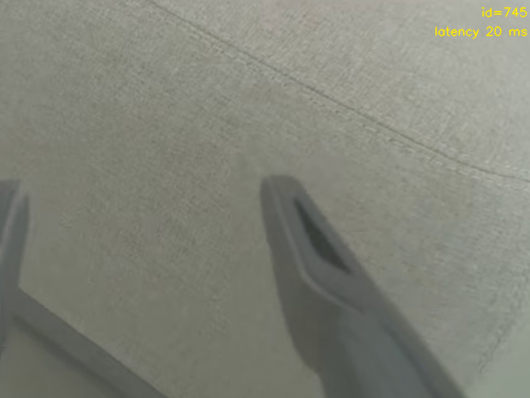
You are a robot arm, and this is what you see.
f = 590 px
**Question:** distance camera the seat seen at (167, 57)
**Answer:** 11.3 inches

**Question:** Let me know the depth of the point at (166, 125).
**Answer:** 11.5 inches

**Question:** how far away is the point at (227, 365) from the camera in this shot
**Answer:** 13.6 inches

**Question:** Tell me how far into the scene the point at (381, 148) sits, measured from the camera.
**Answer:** 11.2 inches

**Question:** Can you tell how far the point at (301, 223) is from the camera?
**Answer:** 3.8 inches

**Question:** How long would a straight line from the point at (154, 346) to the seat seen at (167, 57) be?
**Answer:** 7.0 inches

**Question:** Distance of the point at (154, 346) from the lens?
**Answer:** 14.1 inches

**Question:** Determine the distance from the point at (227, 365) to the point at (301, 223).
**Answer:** 10.5 inches

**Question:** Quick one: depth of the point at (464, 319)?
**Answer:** 12.1 inches

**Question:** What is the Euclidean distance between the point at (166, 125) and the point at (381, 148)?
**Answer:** 4.1 inches

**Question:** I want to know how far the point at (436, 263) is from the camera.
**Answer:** 11.5 inches

